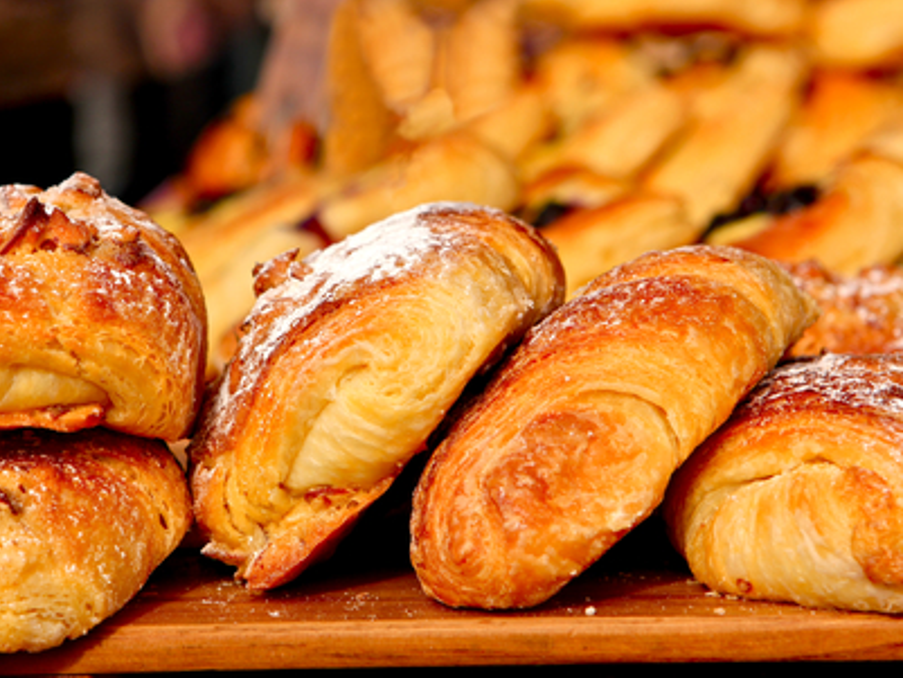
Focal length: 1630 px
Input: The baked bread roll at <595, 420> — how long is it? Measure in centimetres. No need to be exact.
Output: I'd put the baked bread roll at <595, 420> at 11 cm.
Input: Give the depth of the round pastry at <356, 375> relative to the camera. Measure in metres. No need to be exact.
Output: 0.38 m or so.
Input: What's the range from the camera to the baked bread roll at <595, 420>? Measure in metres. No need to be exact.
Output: That's 0.37 m.
